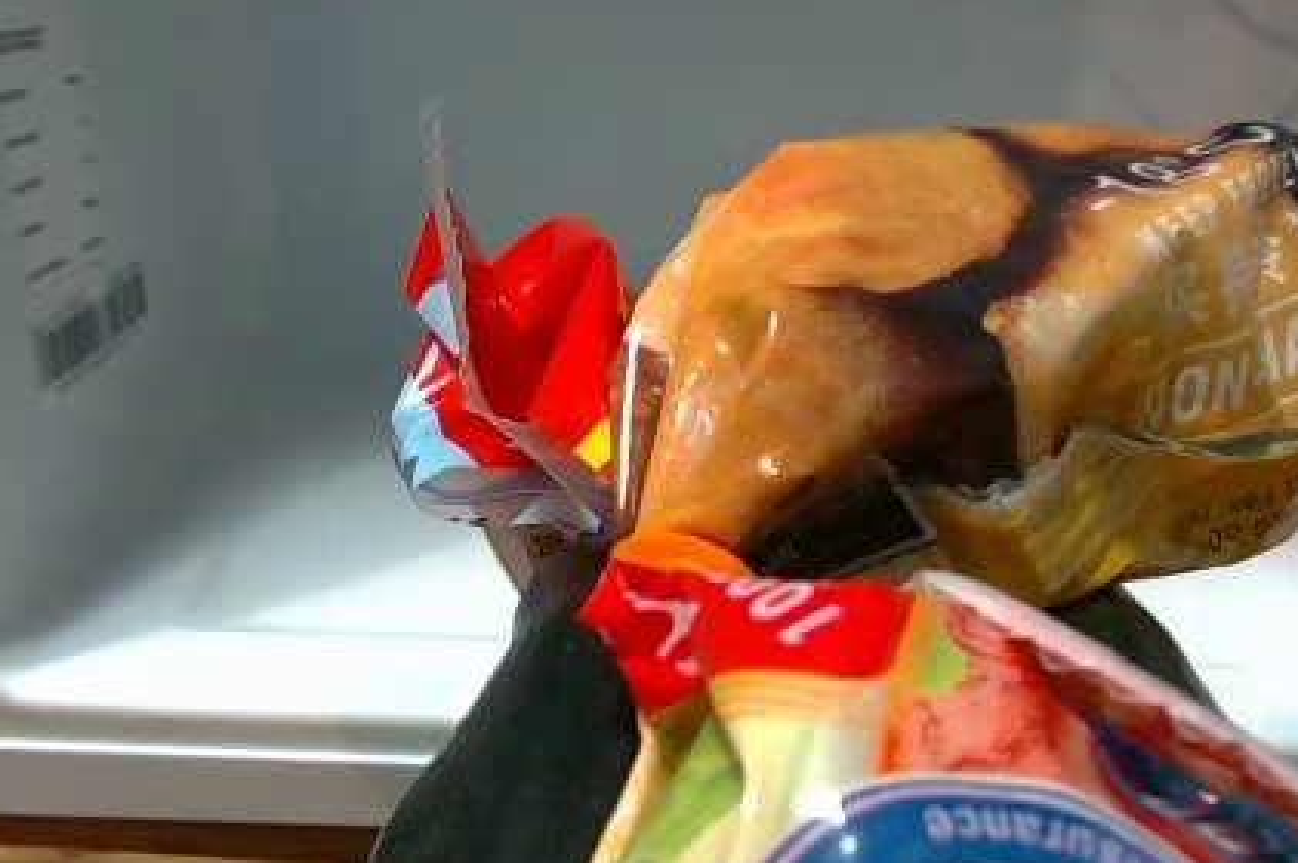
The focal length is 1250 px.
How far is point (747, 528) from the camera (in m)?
0.067
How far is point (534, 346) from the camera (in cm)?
9.4
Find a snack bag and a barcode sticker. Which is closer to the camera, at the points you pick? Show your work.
Snack bag: at (1040, 359), depth ~ 6.9 cm
Barcode sticker: at (87, 291), depth ~ 33.4 cm
Depths: 6.9 < 33.4
Answer: snack bag
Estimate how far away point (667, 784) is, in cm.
6.1
